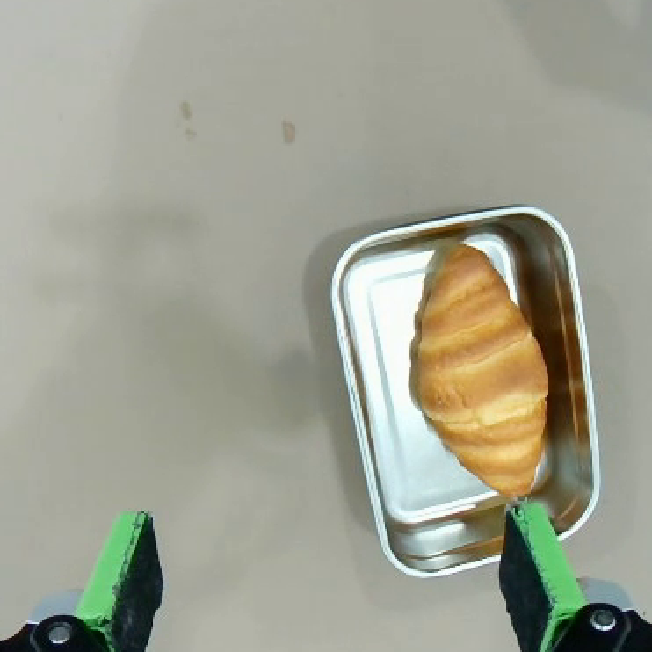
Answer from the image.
1. What is the camera-relative position of the bread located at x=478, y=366, in cm, with the axes x right, y down, z forward?
(8.7, 0.9, 32.0)
